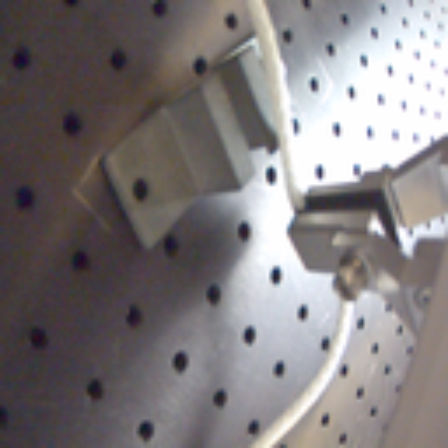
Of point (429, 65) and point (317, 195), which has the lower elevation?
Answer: point (429, 65)
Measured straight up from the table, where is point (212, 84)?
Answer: 29 millimeters
